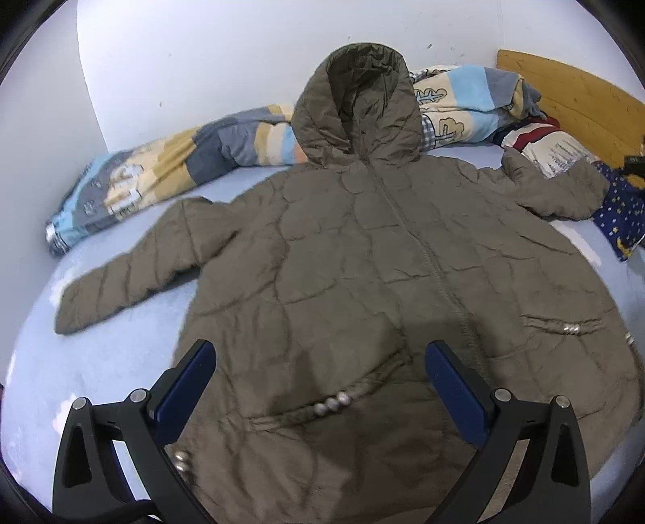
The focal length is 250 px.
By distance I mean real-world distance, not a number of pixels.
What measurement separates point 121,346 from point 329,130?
47.8cm

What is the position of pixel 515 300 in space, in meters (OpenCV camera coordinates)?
(0.187, 0.030, 0.184)

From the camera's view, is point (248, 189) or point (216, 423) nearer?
point (216, 423)

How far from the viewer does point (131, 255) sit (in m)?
0.346

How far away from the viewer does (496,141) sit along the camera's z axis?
1.878 feet

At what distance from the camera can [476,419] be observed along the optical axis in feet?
0.187

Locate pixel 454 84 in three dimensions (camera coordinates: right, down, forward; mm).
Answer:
(378, -523, 476)

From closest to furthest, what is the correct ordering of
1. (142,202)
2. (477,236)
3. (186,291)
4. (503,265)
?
(503,265), (477,236), (186,291), (142,202)

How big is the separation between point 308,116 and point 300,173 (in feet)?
0.360

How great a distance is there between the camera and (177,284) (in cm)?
30.0

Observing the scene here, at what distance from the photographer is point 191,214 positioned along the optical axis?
329 mm

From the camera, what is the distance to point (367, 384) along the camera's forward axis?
6.34 inches

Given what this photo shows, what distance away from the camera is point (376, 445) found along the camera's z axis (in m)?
0.131

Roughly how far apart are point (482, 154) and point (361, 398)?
670 mm

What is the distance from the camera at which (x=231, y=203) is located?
39.7 centimetres

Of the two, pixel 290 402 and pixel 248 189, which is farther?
pixel 248 189

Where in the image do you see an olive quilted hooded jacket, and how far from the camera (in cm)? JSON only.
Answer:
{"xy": [363, 262], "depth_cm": 24.2}

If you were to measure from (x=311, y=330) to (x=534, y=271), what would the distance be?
0.252 meters
